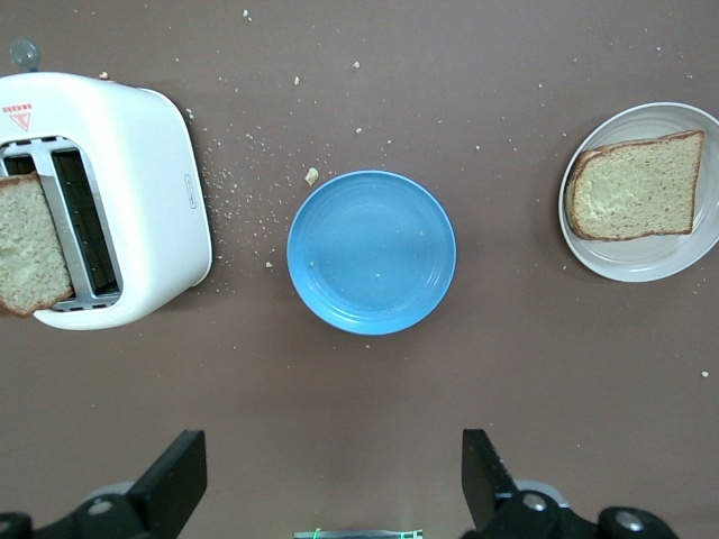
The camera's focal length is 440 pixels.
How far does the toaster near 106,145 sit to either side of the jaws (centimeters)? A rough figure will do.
Left 20 cm.
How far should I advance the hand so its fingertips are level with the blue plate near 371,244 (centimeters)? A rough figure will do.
37 cm.
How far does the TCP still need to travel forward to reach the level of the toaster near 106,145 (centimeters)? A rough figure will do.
21 cm.
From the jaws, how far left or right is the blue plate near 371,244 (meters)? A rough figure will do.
Right 0.02 m.
